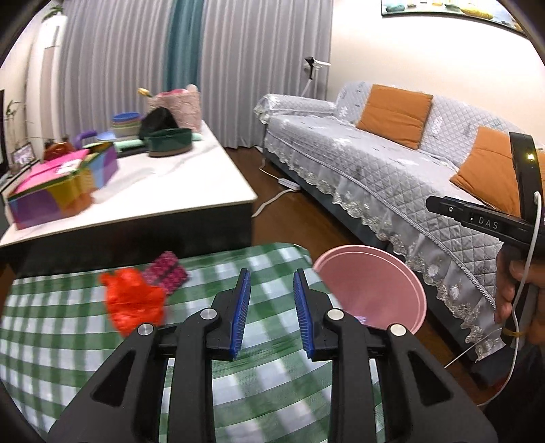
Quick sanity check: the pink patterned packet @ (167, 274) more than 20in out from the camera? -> No.
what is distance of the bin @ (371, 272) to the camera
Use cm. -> Looking through the camera, the bin @ (371, 272) is about 46.2cm away.
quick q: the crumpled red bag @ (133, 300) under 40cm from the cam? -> Yes.
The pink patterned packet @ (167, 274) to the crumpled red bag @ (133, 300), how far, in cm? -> A straight line from the pink patterned packet @ (167, 274) to the crumpled red bag @ (133, 300) would be 9.4cm long.
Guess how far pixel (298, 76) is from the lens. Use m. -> Pixel (298, 76) appears at a camera distance of 1.859m.
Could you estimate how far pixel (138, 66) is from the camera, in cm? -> Pixel (138, 66) sits 121.7cm from the camera.
